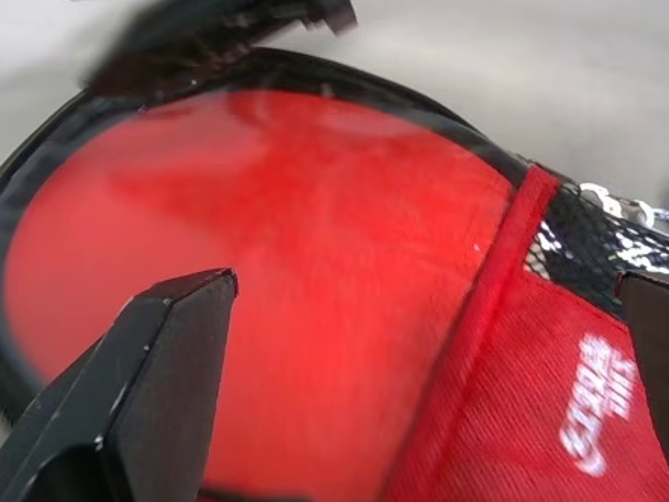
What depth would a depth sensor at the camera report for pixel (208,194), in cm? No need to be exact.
20 cm

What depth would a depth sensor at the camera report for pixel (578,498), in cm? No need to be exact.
14 cm

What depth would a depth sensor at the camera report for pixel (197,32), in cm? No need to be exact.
19 cm

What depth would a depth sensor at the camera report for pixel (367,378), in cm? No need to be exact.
16 cm

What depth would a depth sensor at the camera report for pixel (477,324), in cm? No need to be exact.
17 cm

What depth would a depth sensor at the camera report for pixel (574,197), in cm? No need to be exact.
20 cm

